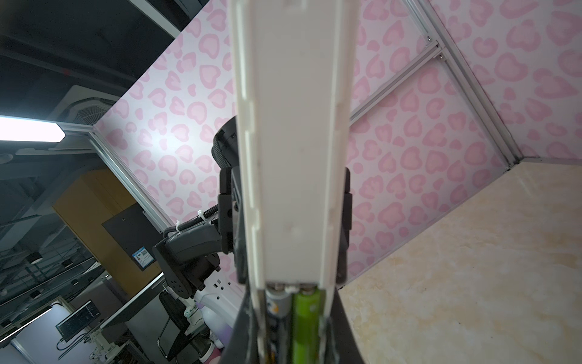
Looking through the camera, the surface at column 204, row 147 is about 71.0 cm away.
Looking through the camera, the surface at column 517, row 30 is about 43.9 cm away.
Looking through the camera, the surface at column 509, row 123 is about 58.2 cm away.
Looking through the camera, the surface at column 249, row 83 is about 4.9 cm away.
Looking through the camera, the surface at column 144, row 141 is about 71.7 cm away.
Looking through the camera, the surface at column 531, row 186 is about 49.5 cm away.
The distance between the lens and the surface at column 519, row 193 is 49.6 cm.
Taking depth into account, the surface at column 517, row 30 and the surface at column 509, row 123 are 24.6 cm apart.
